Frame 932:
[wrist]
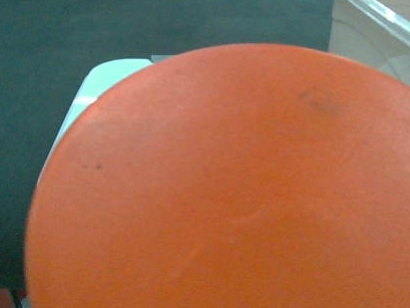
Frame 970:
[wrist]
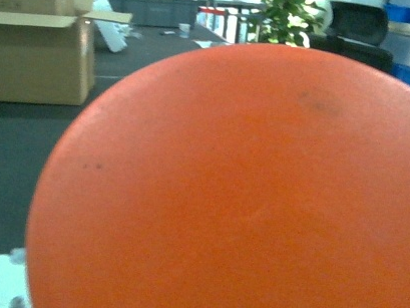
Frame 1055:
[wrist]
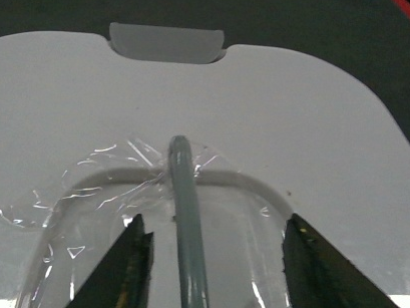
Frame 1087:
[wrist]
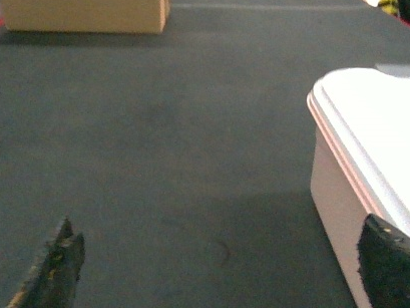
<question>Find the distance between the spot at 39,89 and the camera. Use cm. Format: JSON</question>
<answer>{"estimate_cm": 80.7}</answer>
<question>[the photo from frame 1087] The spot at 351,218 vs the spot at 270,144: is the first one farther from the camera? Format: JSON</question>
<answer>{"estimate": false}</answer>
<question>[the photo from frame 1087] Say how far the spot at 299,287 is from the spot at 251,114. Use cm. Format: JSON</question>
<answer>{"estimate_cm": 38.4}</answer>
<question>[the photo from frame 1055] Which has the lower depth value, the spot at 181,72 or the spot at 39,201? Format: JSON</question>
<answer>{"estimate": "spot at 39,201"}</answer>
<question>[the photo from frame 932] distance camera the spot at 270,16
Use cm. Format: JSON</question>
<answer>{"estimate_cm": 91.5}</answer>
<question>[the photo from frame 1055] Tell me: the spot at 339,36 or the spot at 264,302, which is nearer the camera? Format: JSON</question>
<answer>{"estimate": "spot at 264,302"}</answer>
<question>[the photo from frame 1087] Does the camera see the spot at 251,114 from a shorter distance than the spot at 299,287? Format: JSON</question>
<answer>{"estimate": false}</answer>
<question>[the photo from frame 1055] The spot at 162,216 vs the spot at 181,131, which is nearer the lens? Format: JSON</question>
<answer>{"estimate": "spot at 162,216"}</answer>
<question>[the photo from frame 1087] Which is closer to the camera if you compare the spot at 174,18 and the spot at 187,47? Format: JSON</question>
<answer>{"estimate": "spot at 187,47"}</answer>
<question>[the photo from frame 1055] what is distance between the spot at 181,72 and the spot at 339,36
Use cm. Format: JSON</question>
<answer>{"estimate_cm": 51.9}</answer>
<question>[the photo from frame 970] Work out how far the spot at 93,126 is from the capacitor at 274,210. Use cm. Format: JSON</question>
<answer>{"estimate_cm": 3.4}</answer>
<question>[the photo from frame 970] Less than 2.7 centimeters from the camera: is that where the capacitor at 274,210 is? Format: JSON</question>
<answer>{"estimate": false}</answer>
